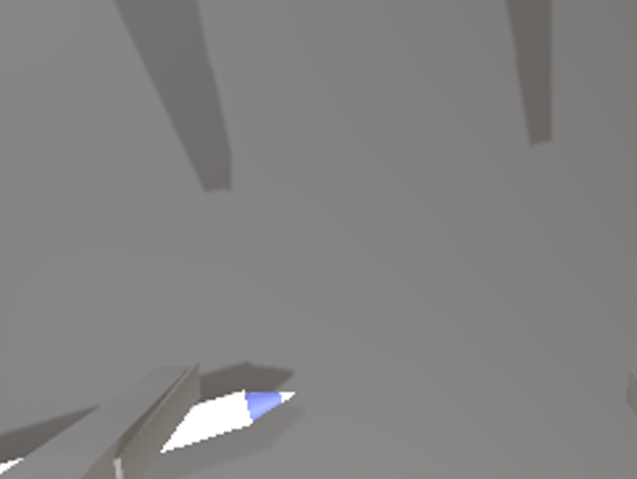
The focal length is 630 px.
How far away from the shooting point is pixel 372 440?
197 mm

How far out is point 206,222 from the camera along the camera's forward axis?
207mm

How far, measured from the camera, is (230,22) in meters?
0.217

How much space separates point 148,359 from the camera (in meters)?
0.200

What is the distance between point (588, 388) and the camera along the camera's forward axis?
0.658 ft

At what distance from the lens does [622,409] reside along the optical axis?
200mm

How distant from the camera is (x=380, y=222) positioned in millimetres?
208
